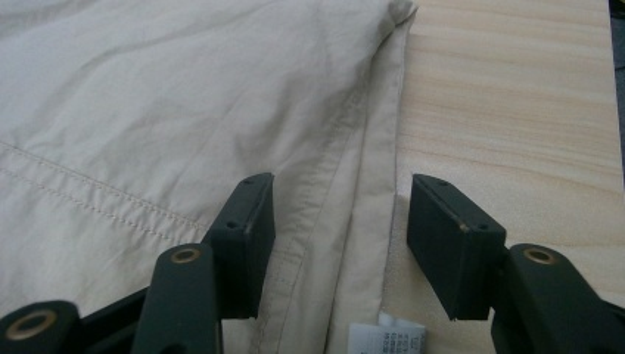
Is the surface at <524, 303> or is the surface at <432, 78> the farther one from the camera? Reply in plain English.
The surface at <432, 78>, I'd say.

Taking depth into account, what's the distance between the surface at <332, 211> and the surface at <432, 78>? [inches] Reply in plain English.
Straight line: 3.0in.

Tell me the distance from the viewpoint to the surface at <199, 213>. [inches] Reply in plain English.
3.8in.

